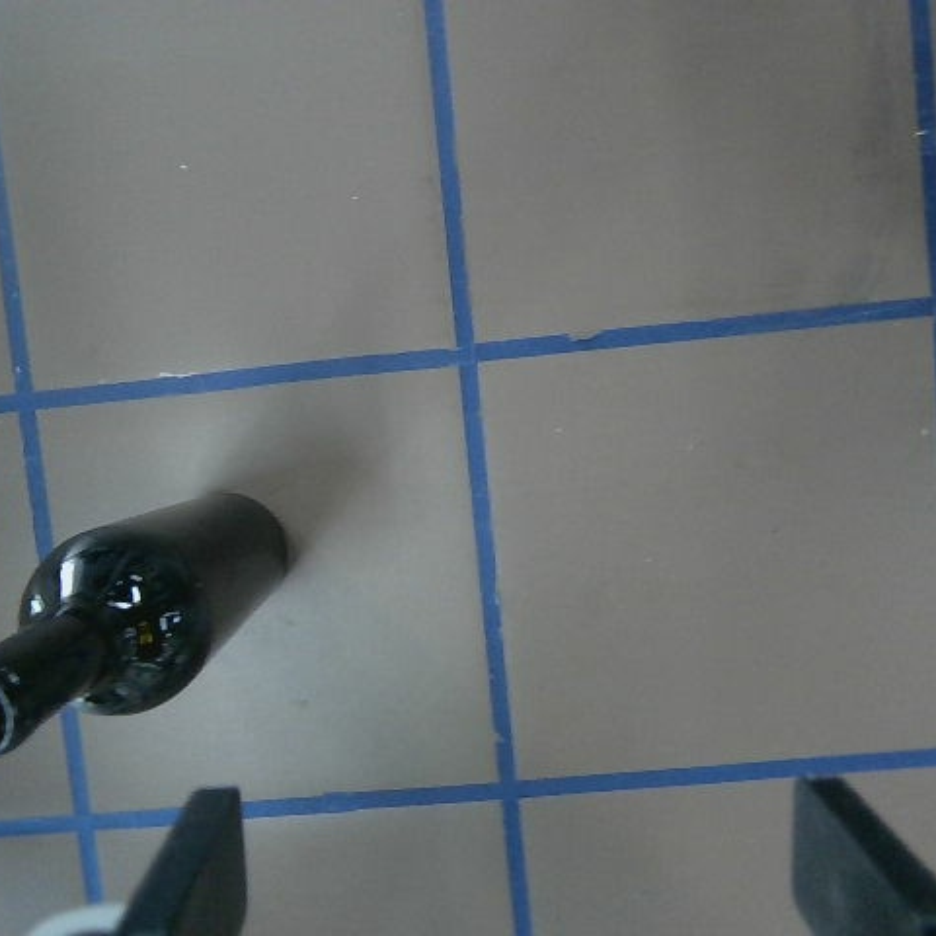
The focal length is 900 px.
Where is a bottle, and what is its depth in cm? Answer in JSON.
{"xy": [135, 599], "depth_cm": 32.4}
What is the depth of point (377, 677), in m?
0.49
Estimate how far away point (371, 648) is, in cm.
49.1
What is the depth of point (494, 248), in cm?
47.0
